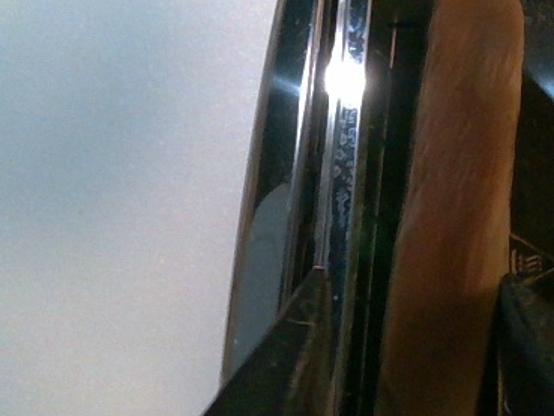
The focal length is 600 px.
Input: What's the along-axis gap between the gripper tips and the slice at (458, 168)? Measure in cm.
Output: 2.6 cm from the fingertips.
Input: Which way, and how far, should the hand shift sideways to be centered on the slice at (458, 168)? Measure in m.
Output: About 0.011 m right.
